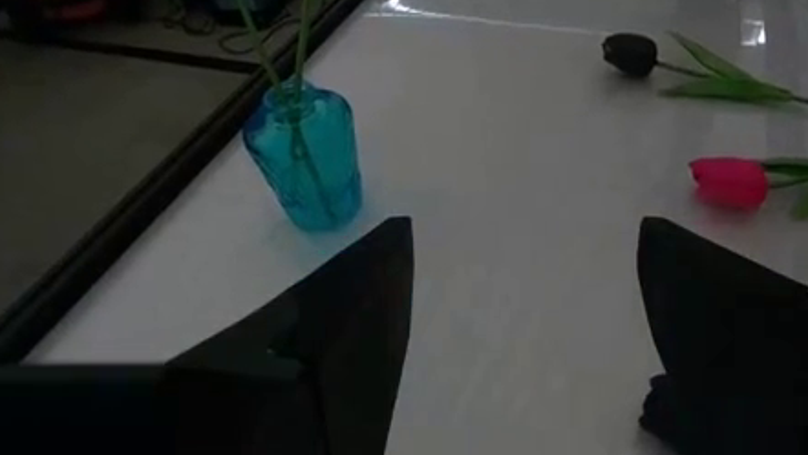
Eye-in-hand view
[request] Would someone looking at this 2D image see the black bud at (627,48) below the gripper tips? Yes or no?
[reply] no
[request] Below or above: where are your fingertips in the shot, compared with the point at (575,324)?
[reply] above
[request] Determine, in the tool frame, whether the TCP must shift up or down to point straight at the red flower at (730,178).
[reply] down
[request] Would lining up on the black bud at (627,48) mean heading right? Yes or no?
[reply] yes
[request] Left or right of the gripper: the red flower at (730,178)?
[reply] right
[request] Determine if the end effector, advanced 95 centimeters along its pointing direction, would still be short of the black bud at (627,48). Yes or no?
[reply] no
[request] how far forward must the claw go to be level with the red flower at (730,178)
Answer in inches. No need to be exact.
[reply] 10 inches
